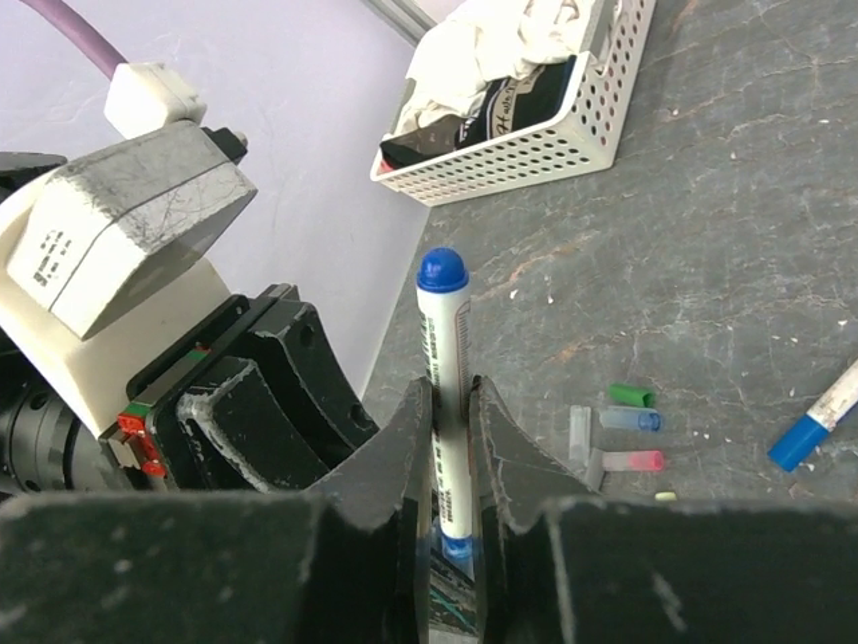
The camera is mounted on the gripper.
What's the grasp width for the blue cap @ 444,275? 1.1cm
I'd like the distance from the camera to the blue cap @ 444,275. 12.6cm
